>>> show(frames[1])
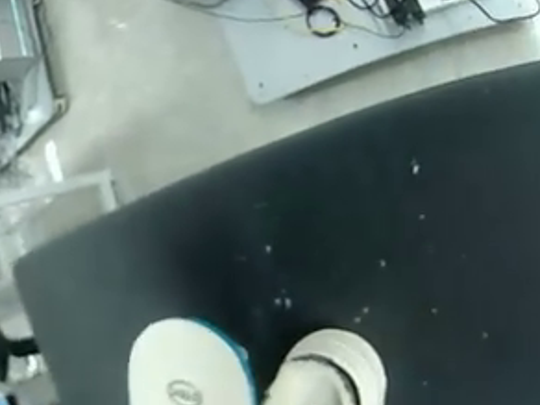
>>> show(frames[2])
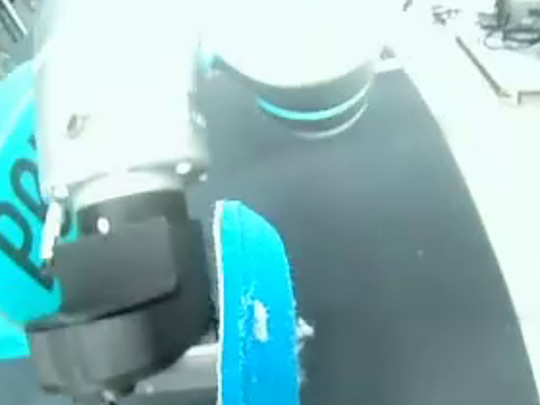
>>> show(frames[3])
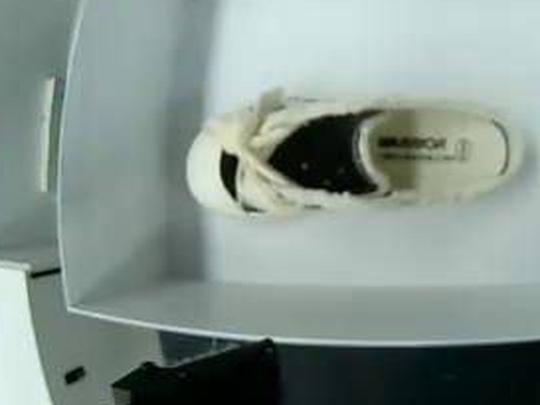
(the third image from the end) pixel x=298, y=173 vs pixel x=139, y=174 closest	Pixel x=298, y=173.
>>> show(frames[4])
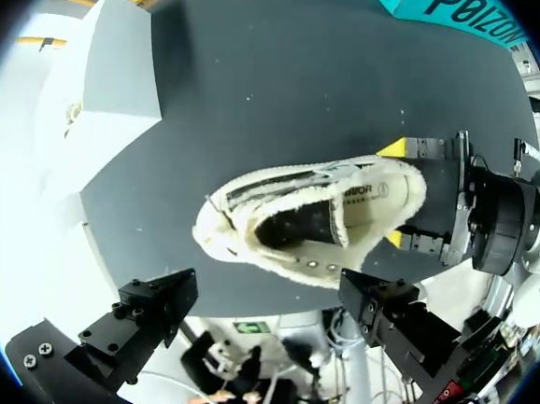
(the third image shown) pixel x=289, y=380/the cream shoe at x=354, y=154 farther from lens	Pixel x=289, y=380.
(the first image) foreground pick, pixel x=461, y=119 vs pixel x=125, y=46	Pixel x=461, y=119.
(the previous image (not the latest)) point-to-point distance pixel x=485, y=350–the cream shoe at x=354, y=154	204 mm.
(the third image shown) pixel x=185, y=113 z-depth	400 mm.
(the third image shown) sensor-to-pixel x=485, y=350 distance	301 mm.
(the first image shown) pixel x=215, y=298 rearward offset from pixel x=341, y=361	96 mm.
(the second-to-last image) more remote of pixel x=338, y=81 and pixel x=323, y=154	Pixel x=338, y=81.
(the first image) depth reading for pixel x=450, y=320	223 mm.
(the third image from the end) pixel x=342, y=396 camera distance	233 mm.
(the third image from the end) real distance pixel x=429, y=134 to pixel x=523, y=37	1885 mm.
